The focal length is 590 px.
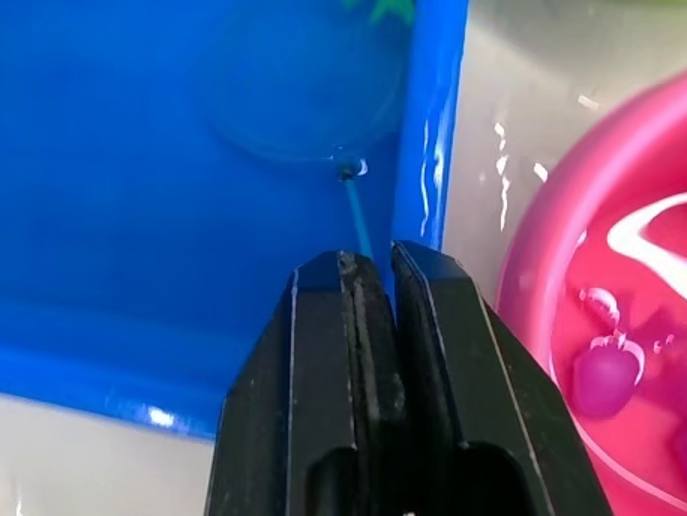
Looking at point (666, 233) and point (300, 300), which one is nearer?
point (300, 300)

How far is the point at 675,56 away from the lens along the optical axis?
0.179 metres

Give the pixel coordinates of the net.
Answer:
[305, 78]

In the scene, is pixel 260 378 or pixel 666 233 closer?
pixel 260 378

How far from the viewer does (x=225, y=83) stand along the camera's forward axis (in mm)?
187

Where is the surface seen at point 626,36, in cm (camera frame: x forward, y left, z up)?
(18.4, -9.0, 7.1)

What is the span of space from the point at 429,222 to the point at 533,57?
0.115 m

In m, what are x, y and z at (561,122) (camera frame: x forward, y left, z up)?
(0.184, -0.069, 0.043)

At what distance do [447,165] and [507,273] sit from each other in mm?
33

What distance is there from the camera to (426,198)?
10.2cm

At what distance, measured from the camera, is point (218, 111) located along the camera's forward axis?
0.187 m

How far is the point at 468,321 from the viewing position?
2.72 inches

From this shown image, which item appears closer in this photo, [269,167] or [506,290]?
[506,290]

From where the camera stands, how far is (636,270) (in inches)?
6.19

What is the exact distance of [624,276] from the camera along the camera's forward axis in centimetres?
15.7

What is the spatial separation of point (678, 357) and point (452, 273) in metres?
0.110

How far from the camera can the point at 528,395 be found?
63 mm
